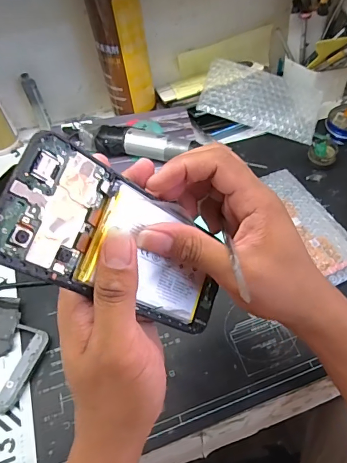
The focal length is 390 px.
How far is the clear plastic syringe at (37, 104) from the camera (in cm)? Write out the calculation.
Edges: (23, 72), (48, 129)
Physical span ≈ 8.7 cm
Span in the image = √((48 − 23)² + (129 − 72)²) = 62 px
Depth = focal length × physical span ÷ span in the image = 390 × 8.7 ÷ 62 = 54.7 cm
